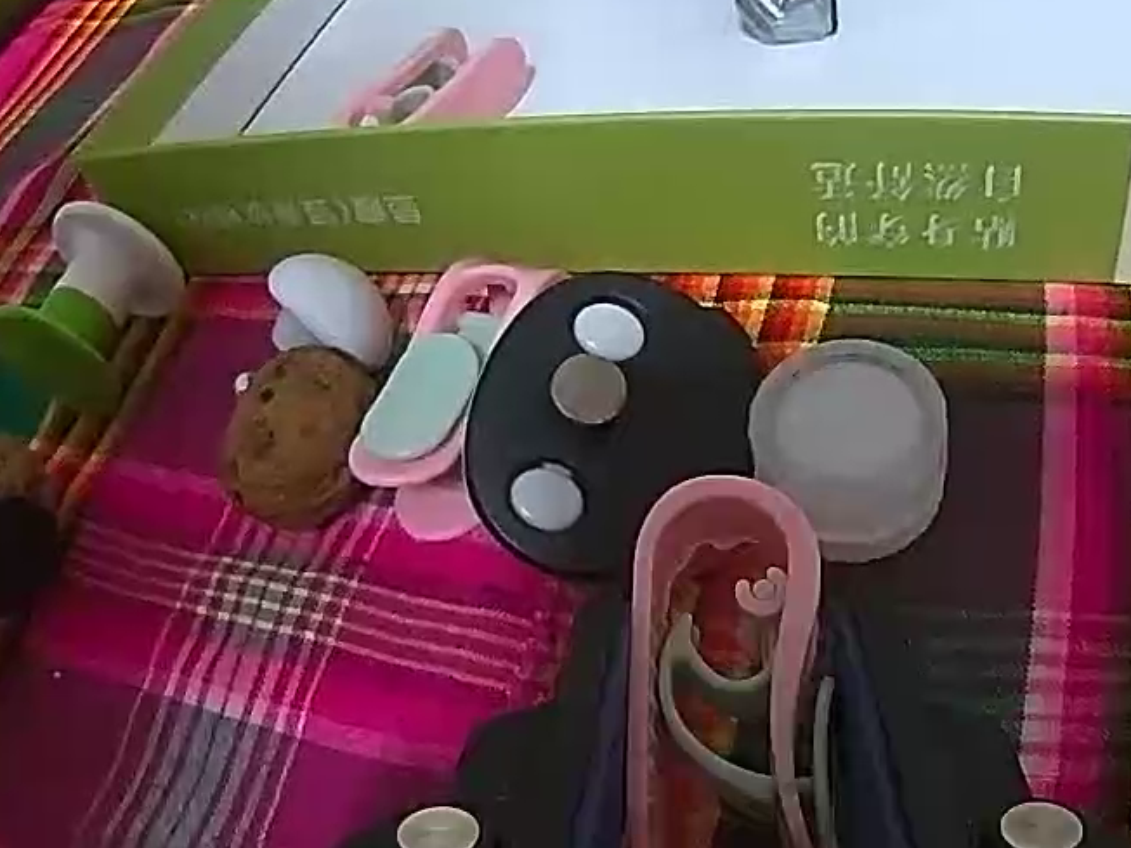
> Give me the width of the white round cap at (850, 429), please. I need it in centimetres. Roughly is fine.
3 centimetres
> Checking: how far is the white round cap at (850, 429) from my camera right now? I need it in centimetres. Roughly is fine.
14 centimetres
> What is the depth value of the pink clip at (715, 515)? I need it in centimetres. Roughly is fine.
12 centimetres
